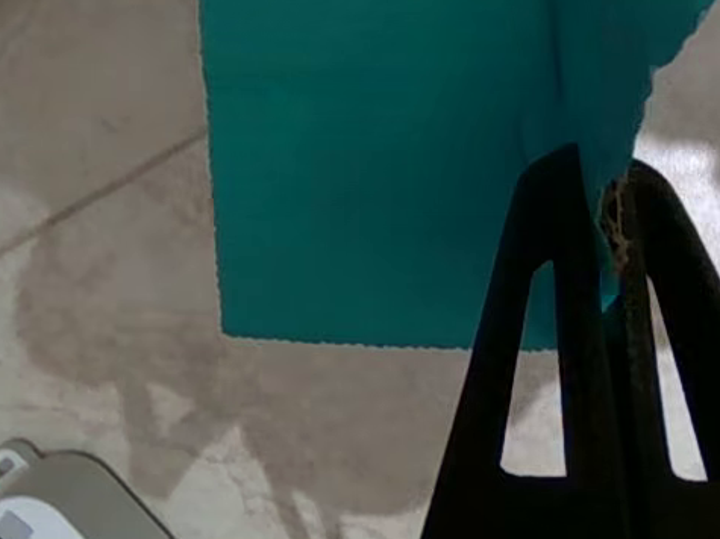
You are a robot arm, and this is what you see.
**What distance separates the point at (x=167, y=303) from the camera (centimetres)?**
Approximately 33.1 centimeters.

**Need depth of the point at (x=84, y=439) from the camera. Measure in centimetres.**
Approximately 34.7 centimeters.

**how far apart the point at (x=135, y=373) and the point at (x=167, y=303)
Measure in centimetres.**
Approximately 2.7 centimeters.

